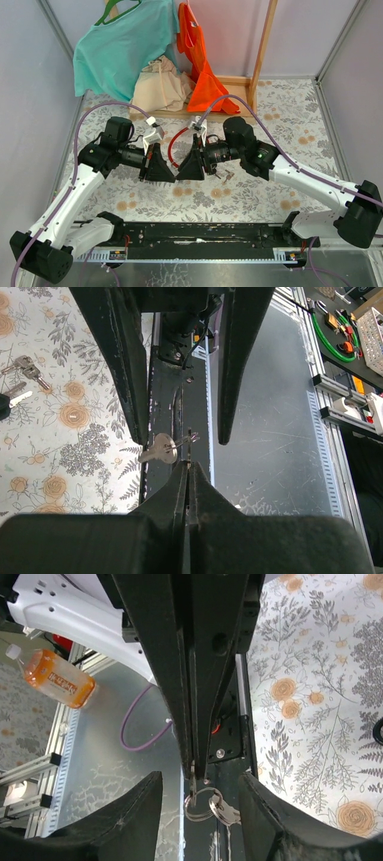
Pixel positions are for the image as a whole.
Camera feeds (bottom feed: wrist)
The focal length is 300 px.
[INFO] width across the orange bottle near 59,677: 94 mm.
